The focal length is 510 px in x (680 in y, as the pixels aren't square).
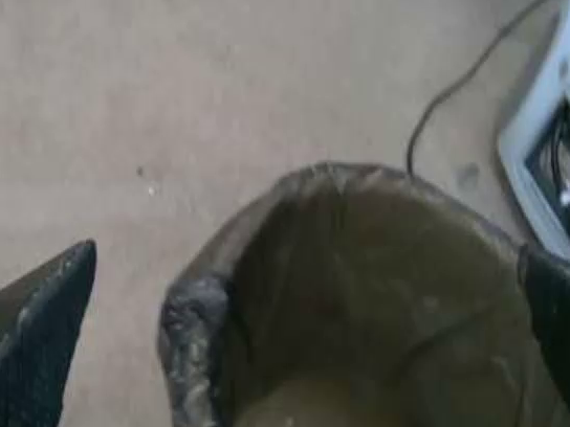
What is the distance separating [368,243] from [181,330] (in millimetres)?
158

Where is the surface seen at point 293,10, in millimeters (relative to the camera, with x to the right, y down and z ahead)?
(14, -269, 931)

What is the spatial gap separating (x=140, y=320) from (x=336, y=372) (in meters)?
0.212

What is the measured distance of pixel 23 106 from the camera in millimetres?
606

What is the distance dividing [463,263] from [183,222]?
35.2 centimetres

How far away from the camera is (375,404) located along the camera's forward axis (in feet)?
1.374

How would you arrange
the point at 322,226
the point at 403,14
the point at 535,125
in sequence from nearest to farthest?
the point at 322,226, the point at 535,125, the point at 403,14

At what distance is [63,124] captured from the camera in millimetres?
611

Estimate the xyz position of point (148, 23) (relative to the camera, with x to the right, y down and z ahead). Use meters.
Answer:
(-0.208, -0.215, 0.776)

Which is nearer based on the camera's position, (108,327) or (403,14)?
(108,327)

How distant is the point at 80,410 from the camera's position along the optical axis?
17.55 inches

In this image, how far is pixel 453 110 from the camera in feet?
2.992

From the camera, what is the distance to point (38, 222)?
52.8 cm

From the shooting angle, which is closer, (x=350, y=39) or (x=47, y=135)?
(x=47, y=135)

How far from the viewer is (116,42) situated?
28.67 inches

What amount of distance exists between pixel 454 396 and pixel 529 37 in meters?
1.004

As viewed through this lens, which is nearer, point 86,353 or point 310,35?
point 86,353

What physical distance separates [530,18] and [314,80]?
27.72 inches

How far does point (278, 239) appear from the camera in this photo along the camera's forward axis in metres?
0.307

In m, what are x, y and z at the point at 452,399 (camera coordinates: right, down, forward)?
(0.120, 0.101, 0.371)

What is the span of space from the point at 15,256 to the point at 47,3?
1.150 ft

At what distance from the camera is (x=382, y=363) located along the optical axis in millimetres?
398

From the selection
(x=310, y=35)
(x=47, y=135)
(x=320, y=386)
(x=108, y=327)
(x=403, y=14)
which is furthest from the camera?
(x=403, y=14)
